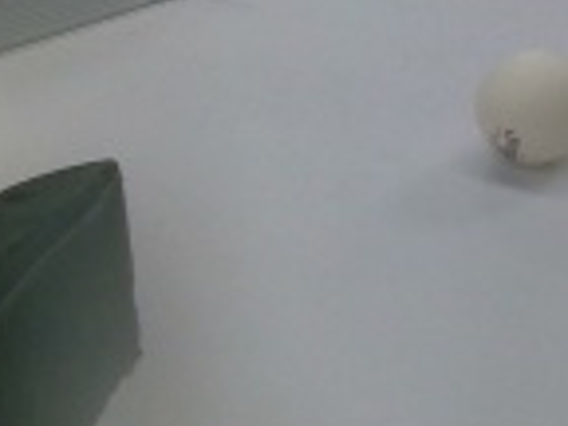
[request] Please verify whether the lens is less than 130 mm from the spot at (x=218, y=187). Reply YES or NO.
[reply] NO
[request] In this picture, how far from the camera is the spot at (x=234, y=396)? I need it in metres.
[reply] Close to 0.220 m.
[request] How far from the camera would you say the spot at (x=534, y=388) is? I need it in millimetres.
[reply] Roughly 205 mm.
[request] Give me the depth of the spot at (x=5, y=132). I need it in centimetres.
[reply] Roughly 36.9 cm.
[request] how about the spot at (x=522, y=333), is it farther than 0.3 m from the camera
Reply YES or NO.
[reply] NO
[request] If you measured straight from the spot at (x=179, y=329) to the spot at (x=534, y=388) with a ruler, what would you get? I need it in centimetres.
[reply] About 9.7 cm, straight-line.
